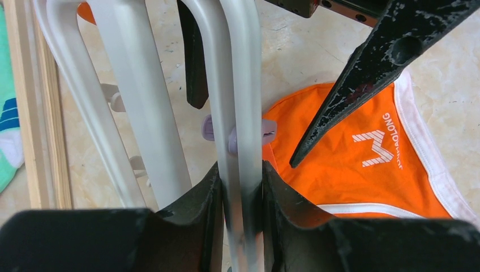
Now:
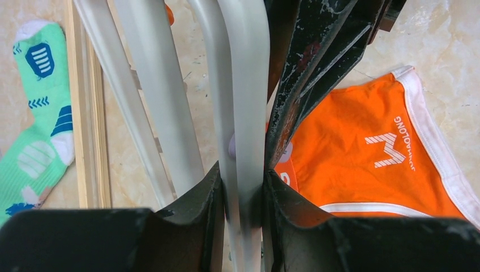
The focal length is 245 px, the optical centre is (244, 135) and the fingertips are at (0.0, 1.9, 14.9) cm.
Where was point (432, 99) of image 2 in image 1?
[420, 95]
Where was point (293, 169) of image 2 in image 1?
[277, 170]
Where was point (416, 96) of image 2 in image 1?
[406, 91]
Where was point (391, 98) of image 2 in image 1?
[381, 94]
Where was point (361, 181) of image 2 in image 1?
[348, 180]
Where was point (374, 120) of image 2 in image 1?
[362, 117]
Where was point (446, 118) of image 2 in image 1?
[434, 115]
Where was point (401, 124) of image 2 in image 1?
[390, 121]
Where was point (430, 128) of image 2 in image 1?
[418, 125]
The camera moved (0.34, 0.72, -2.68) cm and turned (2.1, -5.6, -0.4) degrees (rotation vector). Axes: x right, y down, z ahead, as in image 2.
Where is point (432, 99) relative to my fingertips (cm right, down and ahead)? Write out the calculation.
In image 1: (420, 95)
Lens distortion: small
With the camera's turn undone = (420, 95) rotated by (-2.1, 5.6, 0.4) degrees = (458, 103)
Parallax in x = 458 − 432 = 26 px
Pixels from centre = 458 − 244 = 214 px
Depth = (focal length × move right − pixels from centre × move ahead) / parallax = (245 × 0.34 − 214 × (-2.68)) / 26 = (83.3 − (-573.52)) / 26 = 656.82 / 26 = 25.3 cm
Right of the camera ≈ 19.7 cm
Down from the camera ≈ -3.8 cm
Offset = (right, down, depth) − fingertips = (19.7, -3.8, 25.3) − (0.0, 1.9, 14.9) = (19.7, -5.7, 10.4) cm
Between the fingers? no
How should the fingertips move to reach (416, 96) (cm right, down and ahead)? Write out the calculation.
In image 1: (406, 91)
Lens distortion: small
With the camera's turn undone = (406, 91) rotated by (-2.1, 5.6, 0.4) degrees = (442, 99)
Parallax in x = 442 − 416 = 26 px
Pixels from centre = 442 − 244 = 198 px
Depth = (focal length × move right − pixels from centre × move ahead) / parallax = (245 × 0.34 − 198 × (-2.68)) / 26 = (83.3 − (-530.64)) / 26 = 613.94 / 26 = 23.6 cm
Right of the camera ≈ 16.9 cm
Down from the camera ≈ -3.9 cm
Offset = (right, down, depth) − fingertips = (16.9, -3.9, 23.6) − (0.0, 1.9, 14.9) = (16.9, -5.8, 8.7) cm
Between the fingers? no
